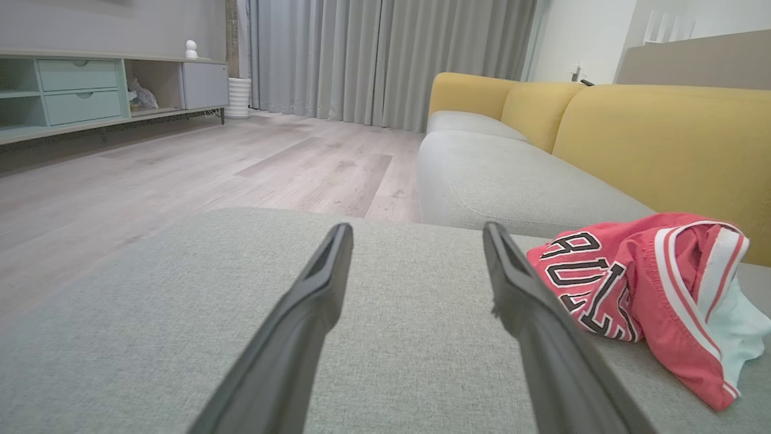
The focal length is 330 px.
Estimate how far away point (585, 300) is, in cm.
27.5
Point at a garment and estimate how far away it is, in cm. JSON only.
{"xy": [640, 275], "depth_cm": 26.0}
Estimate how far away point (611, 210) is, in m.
0.743
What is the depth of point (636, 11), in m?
1.608
